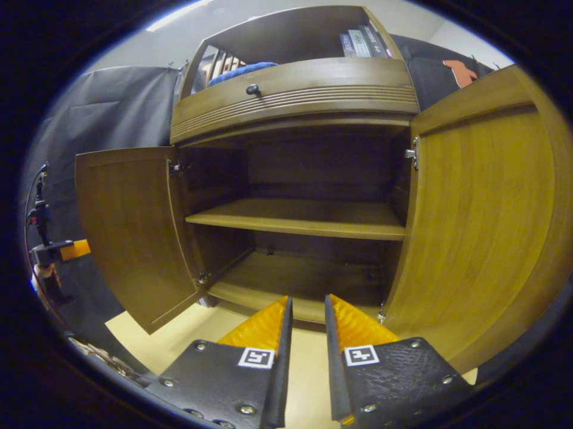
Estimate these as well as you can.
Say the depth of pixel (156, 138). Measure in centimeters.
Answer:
64.9
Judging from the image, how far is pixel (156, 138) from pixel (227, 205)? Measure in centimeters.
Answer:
56.6
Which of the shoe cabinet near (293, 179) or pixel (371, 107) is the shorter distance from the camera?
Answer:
pixel (371, 107)
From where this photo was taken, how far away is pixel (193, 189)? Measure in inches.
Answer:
17.7
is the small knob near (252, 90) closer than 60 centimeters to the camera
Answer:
yep
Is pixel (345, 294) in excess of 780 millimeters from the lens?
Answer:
nope
